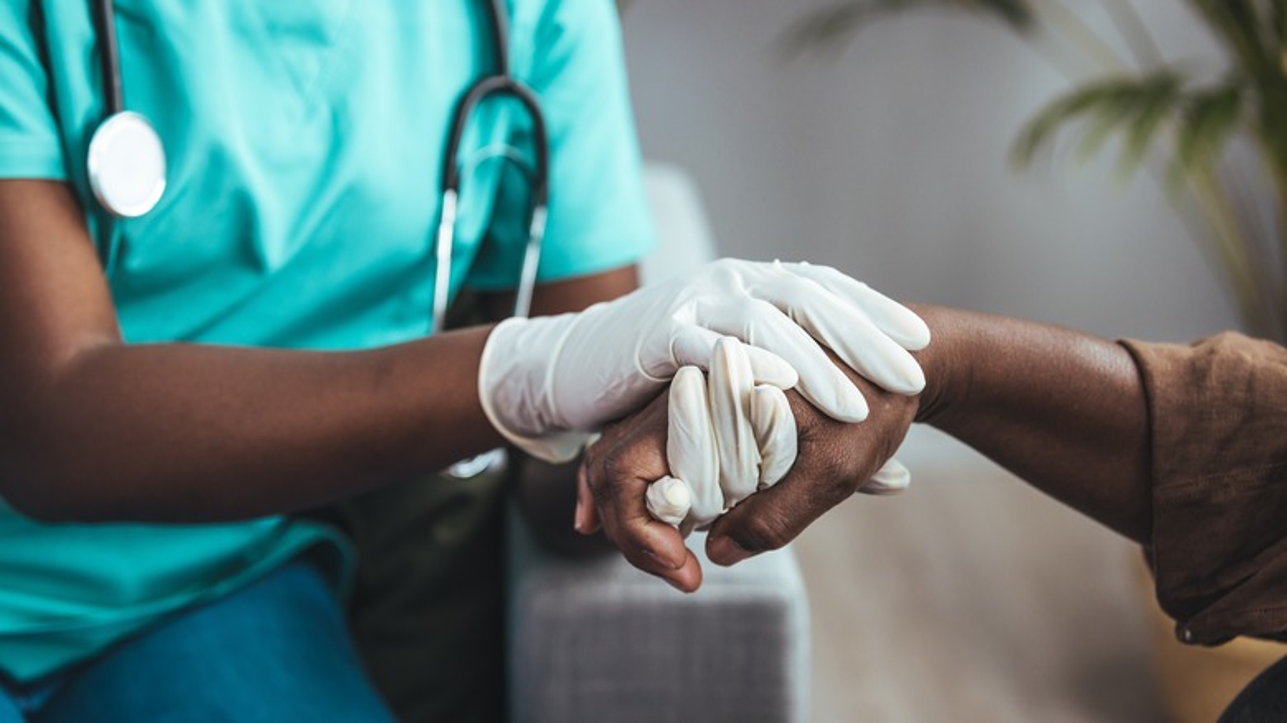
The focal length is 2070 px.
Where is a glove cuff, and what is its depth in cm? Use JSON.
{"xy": [527, 387], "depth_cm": 94.5}
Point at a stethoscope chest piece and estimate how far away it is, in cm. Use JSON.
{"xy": [126, 165], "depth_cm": 97.1}
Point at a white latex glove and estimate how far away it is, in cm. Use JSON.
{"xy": [683, 332], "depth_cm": 87.6}
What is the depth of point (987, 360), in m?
0.905
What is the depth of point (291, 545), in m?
1.108
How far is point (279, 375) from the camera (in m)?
0.953
